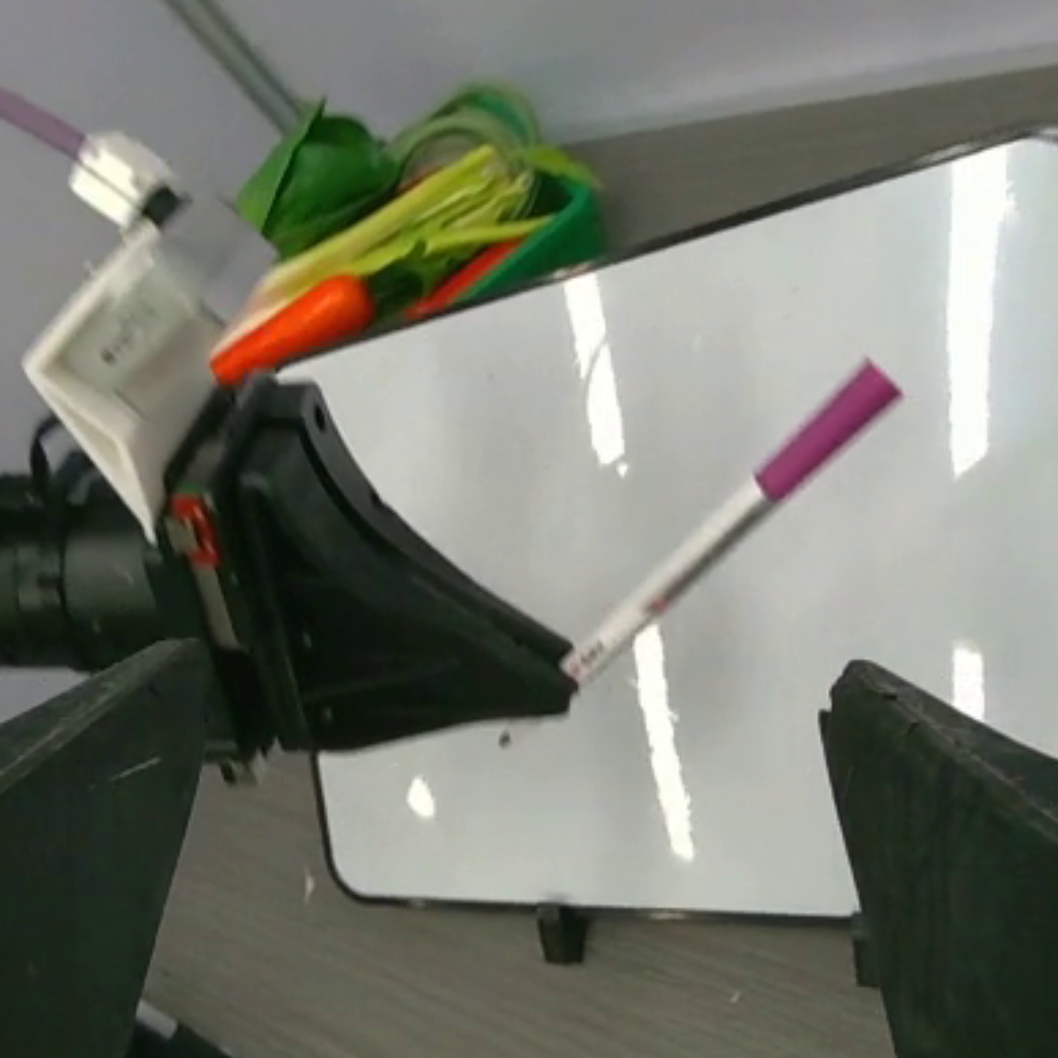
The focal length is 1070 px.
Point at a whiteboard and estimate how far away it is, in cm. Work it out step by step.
Position in the image: (554, 432)
Opposite edges: (667, 247), (778, 914)
Apparent span = sqrt((778 - 667)^2 + (914 - 247)^2) = 676 px
Real span ≈ 28.5 cm
Depth = focal length * real span / apparent span = 1070 * 28.5 / 676 = 45.1 cm
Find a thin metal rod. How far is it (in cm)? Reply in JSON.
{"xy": [249, 77], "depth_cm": 96.2}
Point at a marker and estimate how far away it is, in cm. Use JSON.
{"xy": [863, 399], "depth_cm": 24.2}
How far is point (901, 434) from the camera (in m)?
0.404
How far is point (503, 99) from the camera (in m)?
0.783
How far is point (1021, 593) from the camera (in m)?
0.391
